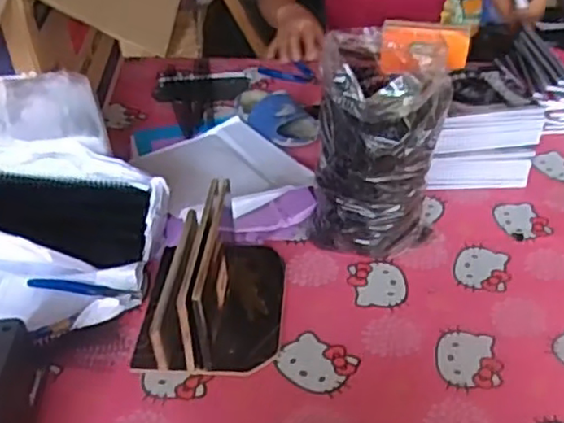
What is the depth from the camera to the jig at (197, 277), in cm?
73.4
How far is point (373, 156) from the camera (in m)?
0.731
